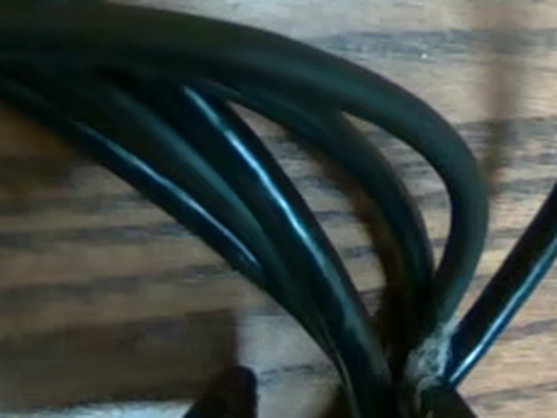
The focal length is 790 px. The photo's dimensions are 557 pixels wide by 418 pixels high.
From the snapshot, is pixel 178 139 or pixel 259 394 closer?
pixel 178 139

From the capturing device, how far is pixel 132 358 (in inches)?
3.90

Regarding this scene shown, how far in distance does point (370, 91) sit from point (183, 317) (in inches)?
1.43

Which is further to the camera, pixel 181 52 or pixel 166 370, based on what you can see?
pixel 166 370

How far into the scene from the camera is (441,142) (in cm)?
9.1

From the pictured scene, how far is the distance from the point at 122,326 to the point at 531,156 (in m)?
0.057

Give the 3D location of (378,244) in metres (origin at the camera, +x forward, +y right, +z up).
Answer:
(0.099, 0.013, -0.004)

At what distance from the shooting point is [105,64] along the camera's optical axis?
75 mm

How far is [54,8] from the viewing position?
0.236 ft

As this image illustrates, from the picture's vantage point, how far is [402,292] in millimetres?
102

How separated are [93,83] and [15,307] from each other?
0.029 meters

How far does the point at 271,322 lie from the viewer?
0.102m

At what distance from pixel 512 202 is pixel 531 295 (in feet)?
0.050

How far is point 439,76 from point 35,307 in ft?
0.180

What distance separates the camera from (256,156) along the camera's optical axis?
8.6 centimetres

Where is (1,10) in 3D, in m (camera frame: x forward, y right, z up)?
(0.071, -0.024, 0.018)

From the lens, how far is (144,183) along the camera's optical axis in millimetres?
88

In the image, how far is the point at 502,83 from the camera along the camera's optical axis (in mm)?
99

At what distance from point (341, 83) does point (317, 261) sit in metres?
0.021

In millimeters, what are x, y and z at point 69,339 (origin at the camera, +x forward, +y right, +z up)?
(96, -24, -15)
